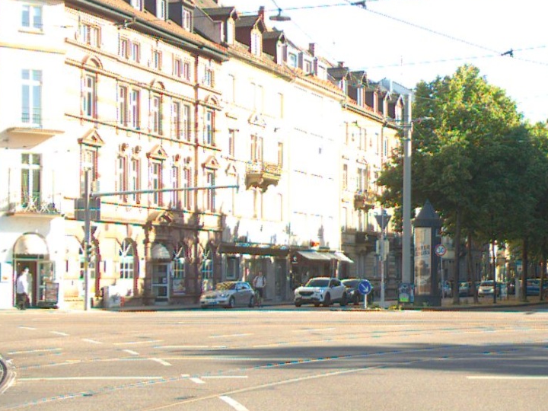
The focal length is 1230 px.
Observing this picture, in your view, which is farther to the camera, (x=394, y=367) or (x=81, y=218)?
(x=81, y=218)

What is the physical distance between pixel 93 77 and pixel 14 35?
524cm

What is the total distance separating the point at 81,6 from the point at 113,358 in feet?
146

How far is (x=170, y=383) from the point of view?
15.5 metres

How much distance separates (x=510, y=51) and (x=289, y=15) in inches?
450

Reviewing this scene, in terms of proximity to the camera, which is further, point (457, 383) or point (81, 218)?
point (81, 218)

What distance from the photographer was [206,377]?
16.4 meters

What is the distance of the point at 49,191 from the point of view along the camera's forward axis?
197 feet

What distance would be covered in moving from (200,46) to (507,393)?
61.2 m

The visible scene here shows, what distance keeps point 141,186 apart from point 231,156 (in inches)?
473

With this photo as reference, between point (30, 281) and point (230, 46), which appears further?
point (230, 46)

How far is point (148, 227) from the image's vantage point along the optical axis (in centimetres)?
6862

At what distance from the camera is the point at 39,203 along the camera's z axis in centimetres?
5979

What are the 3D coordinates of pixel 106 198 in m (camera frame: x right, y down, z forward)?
(-8.51, -0.33, 64.31)

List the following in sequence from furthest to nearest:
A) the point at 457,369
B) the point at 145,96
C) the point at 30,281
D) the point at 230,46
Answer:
the point at 230,46 → the point at 145,96 → the point at 30,281 → the point at 457,369

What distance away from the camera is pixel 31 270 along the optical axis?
6193cm

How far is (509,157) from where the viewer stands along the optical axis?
68.6 metres

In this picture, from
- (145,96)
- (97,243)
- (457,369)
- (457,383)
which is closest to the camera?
(457,383)

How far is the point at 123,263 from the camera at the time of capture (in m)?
66.9

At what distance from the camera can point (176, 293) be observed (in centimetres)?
7239

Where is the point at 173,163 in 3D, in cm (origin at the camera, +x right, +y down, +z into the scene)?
(-572, -229, 7186)

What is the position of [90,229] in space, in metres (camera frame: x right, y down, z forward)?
(-8.54, 1.10, 59.16)

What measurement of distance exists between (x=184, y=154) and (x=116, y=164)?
7961mm
